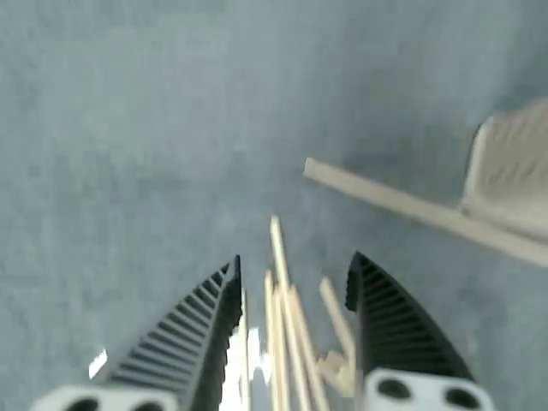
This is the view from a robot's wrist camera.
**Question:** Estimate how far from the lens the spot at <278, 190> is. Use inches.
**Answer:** 11

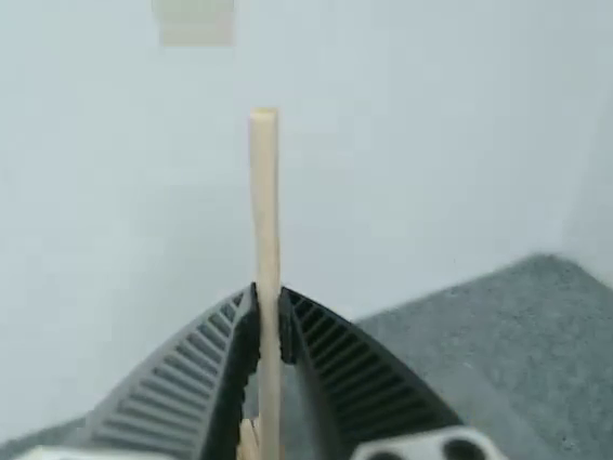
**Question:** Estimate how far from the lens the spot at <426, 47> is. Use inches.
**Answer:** 17

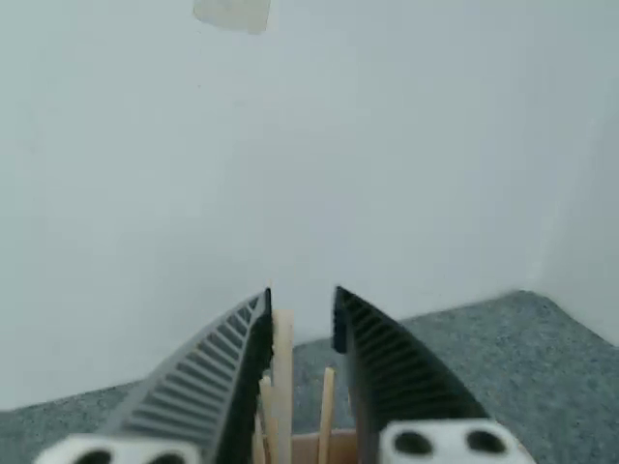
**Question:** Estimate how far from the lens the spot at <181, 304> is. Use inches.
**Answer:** 16

